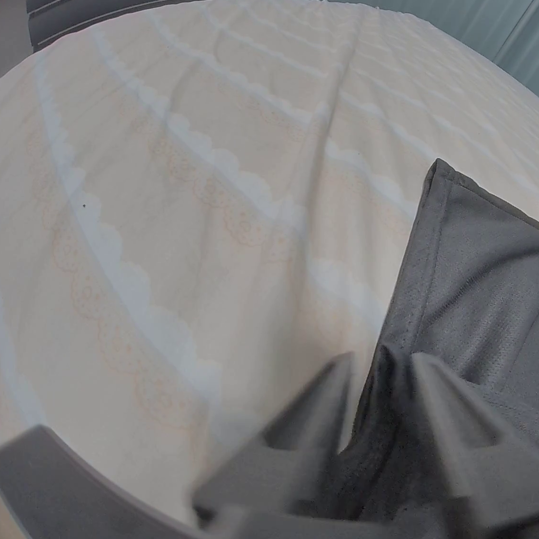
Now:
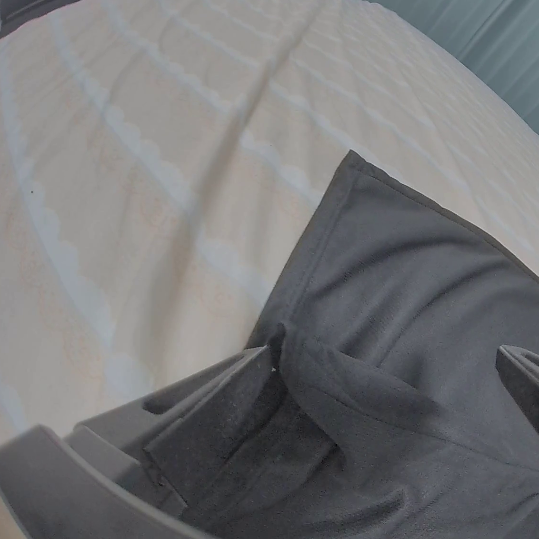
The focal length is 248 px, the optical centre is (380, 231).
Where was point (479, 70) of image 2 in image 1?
[517, 72]
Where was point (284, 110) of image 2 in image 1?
[360, 118]
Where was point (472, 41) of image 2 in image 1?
[506, 44]
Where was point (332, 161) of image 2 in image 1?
[418, 170]
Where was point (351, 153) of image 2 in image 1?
[439, 162]
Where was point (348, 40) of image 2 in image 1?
[397, 50]
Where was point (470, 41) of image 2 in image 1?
[504, 45]
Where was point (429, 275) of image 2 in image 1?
[529, 288]
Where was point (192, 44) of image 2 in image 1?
[249, 54]
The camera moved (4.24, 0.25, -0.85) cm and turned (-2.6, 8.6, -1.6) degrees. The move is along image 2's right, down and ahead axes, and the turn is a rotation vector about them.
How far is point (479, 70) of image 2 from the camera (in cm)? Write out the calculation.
Same point in image 1: (517, 72)
Lens distortion: too large to triangulate
Depth by eye ≈ 115.2 cm
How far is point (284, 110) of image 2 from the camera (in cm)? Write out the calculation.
Same point in image 1: (360, 118)
Lens distortion: too large to triangulate
Depth by eye ≈ 20.1 cm
